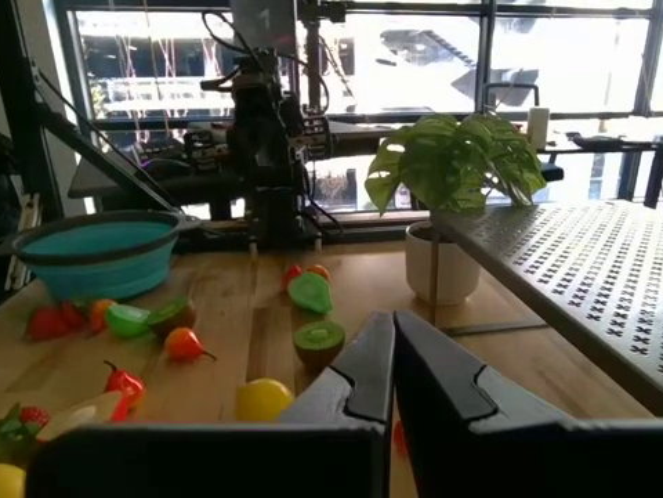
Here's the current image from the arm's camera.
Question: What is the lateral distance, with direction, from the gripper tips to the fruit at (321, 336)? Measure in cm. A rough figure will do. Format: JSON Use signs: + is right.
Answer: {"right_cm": -4}

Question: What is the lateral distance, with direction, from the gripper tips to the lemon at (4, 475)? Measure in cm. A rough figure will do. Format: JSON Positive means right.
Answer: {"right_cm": -22}

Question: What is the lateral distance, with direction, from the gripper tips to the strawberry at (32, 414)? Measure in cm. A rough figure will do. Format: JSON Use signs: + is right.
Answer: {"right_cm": -25}

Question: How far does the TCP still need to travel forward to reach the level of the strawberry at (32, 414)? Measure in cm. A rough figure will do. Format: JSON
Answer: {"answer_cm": 17}

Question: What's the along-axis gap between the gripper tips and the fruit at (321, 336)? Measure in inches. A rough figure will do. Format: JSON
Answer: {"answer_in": 11}

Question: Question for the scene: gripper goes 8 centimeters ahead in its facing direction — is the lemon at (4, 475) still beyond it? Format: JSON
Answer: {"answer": true}

